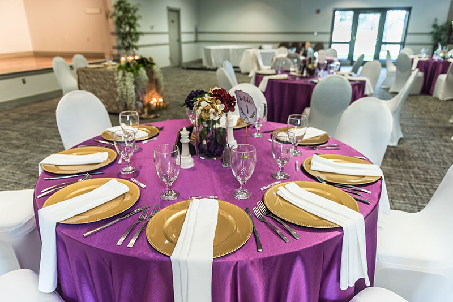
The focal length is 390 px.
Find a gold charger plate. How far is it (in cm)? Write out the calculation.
Position in the image: (223, 235)
Endpoints: (146, 228), (251, 227)
Size in the image = sqrt((251 - 146)**2 + (228 - 227)**2) = 105 px
Real size ~ 29.7 cm
Depth = focal length * real size / size in the image = 390 * 29.7 / 105 = 110.3 cm
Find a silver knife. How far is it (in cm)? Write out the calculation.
Position in the image: (115, 221)
Endpoints: (83, 236), (148, 205)
Size in the image = sqrt((148 - 83)**2 + (236 - 205)**2) = 72 px
Real size ~ 20.3 cm
Depth = focal length * real size / size in the image = 390 * 20.3 / 72 = 110.0 cm
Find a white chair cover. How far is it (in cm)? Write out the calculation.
Position in the image: (366, 128)
Endpoints: (360, 98), (374, 163)
Size in the image = sqrt((374 - 360)**2 + (163 - 98)**2) = 66 px
Real size ~ 34.9 cm
Depth = focal length * real size / size in the image = 390 * 34.9 / 66 = 206.2 cm
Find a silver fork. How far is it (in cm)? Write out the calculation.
Position in the image: (64, 185)
Endpoints: (36, 197), (90, 175)
Size in the image = sqrt((90 - 36)**2 + (197 - 175)**2) = 58 px
Real size ~ 21.5 cm
Depth = focal length * real size / size in the image = 390 * 21.5 / 58 = 144.6 cm
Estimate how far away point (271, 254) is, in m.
1.018
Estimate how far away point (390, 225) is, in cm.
159.1
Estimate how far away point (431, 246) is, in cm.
144.3
